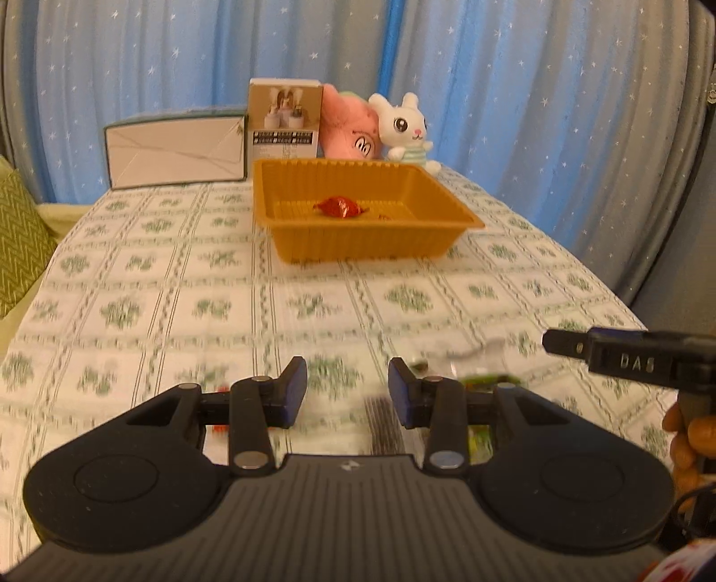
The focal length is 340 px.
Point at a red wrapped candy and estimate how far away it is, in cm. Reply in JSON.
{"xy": [338, 207], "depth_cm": 44.9}
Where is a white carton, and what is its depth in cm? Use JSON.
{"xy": [177, 151], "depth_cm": 50.4}
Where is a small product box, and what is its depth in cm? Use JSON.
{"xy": [283, 119], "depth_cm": 54.4}
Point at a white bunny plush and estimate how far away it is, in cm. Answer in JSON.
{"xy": [405, 127], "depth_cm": 58.4}
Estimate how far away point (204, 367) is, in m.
0.250
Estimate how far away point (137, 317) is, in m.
0.279
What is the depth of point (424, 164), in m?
0.643
